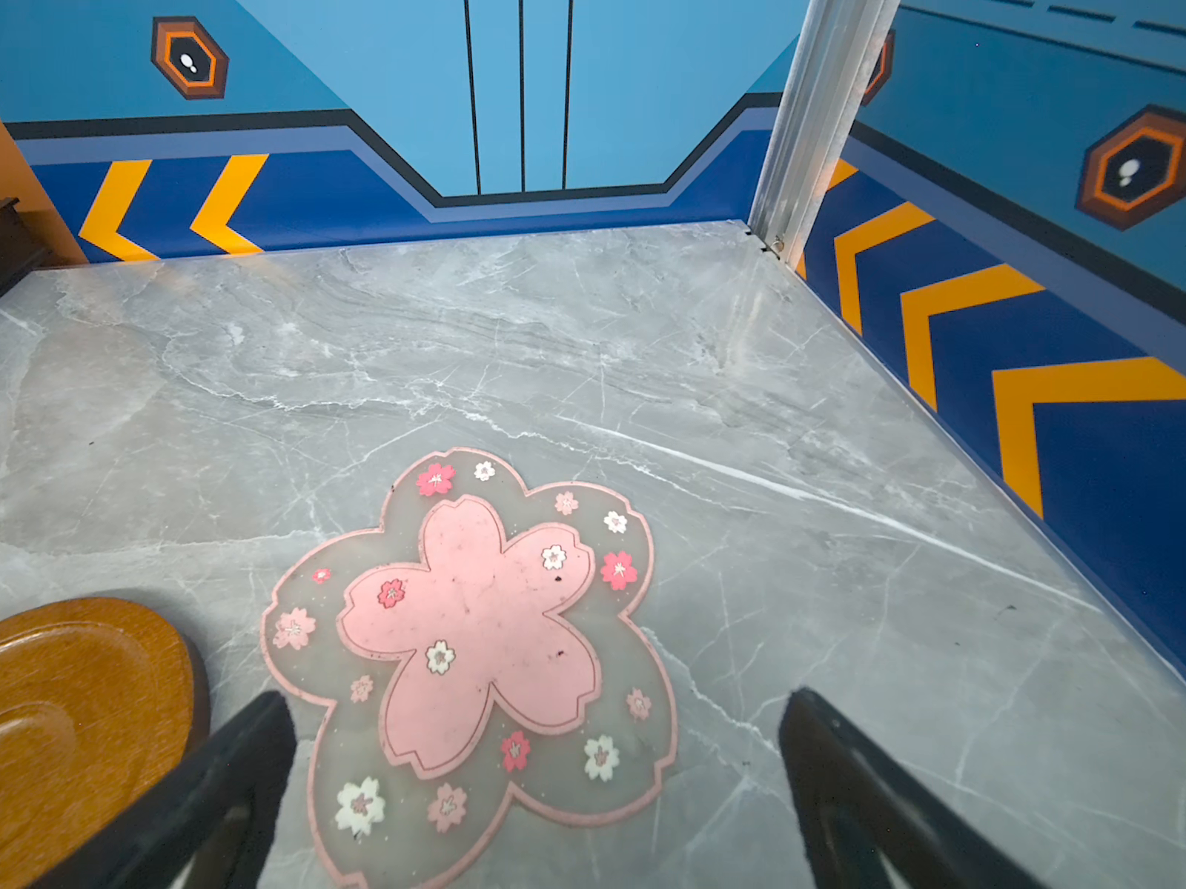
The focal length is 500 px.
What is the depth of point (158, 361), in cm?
29.1
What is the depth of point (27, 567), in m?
0.204
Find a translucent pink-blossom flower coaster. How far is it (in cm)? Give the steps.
Pixel: (460, 640)
Edge pixels: (420, 461), (513, 802)
Size in pixels = √((513 - 420)² + (802 - 461)²) = 353 px
Actual size ≈ 13.6 cm
Distance from the camera = focal length · actual size / size in pixels = 500 · 13.6 / 353 = 19.3 cm
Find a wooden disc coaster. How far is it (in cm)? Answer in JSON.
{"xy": [21, 738], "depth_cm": 16.3}
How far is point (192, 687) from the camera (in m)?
0.166
